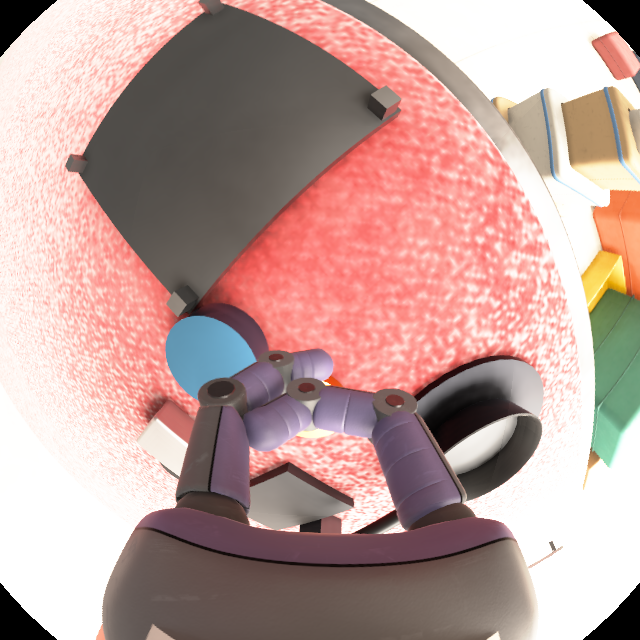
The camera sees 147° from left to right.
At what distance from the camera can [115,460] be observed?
0.346m

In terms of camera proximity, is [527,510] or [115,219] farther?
[527,510]

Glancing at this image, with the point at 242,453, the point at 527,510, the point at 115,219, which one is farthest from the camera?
the point at 527,510

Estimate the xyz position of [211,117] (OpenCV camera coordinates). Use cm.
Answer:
(-8.6, -16.1, 13.9)

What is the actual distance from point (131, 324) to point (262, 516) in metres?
0.354

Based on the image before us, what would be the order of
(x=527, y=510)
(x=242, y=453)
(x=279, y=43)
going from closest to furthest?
(x=242, y=453) < (x=279, y=43) < (x=527, y=510)

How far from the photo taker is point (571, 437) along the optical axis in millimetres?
264

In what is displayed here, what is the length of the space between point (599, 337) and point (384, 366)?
1.811 meters

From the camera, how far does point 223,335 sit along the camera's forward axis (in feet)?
0.591

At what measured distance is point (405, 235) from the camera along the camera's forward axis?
18.1cm

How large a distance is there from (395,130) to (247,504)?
9.24 inches

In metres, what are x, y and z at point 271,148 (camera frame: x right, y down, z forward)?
(-0.035, -0.124, 0.149)

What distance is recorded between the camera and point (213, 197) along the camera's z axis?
0.535ft

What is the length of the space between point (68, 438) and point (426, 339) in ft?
2.751

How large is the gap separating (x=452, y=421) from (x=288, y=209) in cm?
24.9

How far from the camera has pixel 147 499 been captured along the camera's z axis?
0.398 m

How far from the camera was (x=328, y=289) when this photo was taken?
200mm

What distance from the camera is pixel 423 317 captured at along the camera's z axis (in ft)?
0.666

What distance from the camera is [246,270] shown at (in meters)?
0.197

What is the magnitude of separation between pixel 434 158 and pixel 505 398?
0.255 meters

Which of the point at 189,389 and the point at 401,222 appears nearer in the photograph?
the point at 401,222

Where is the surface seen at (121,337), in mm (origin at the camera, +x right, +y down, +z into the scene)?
(-236, 21, 230)

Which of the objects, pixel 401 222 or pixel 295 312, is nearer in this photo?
pixel 401 222
